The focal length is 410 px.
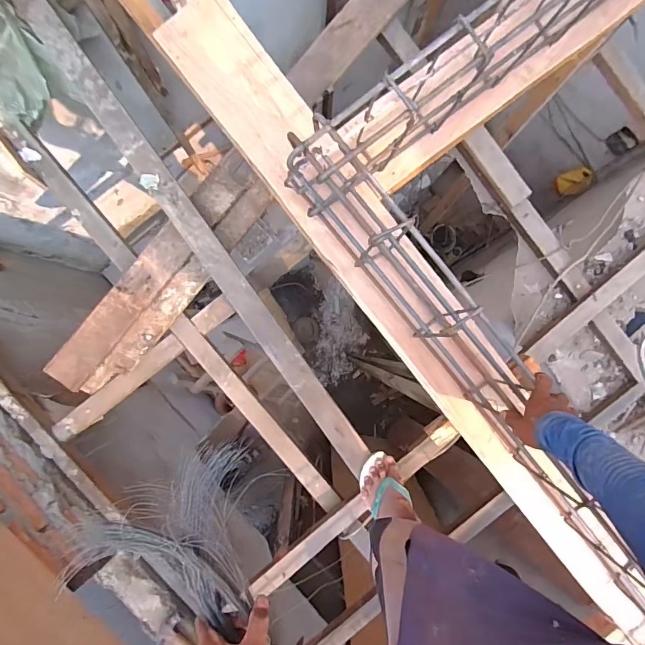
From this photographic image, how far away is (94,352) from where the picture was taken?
1100mm

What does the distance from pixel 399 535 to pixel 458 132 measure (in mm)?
773

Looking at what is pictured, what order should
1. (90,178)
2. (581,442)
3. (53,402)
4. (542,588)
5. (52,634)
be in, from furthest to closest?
(90,178) → (53,402) → (542,588) → (52,634) → (581,442)

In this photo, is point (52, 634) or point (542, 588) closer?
point (52, 634)

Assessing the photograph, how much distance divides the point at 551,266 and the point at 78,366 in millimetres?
1369

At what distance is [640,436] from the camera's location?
1.22 meters

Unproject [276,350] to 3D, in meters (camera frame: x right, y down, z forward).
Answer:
(-0.116, 0.078, 1.048)

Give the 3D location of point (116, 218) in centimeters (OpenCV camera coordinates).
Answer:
(-105.3, -51.8, 218.7)

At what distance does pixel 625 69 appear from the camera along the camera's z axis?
3.997 ft

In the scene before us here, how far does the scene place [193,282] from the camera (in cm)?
114.7

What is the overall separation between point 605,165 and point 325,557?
256.4 cm

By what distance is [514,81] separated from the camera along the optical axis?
844mm

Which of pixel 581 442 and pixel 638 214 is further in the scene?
pixel 638 214

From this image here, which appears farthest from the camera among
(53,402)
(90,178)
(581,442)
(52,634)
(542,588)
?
(90,178)

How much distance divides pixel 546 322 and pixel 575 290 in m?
0.13

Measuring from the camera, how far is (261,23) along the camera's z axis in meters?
1.65

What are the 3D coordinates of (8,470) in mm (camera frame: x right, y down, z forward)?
(-761, 367, 990)

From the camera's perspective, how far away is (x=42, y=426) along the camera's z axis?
1127 millimetres

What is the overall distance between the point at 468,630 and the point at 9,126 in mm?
1557

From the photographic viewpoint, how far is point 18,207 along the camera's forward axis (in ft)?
5.66

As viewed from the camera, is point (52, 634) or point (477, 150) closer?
point (52, 634)

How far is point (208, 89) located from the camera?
0.82 meters

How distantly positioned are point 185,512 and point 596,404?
127.2 cm
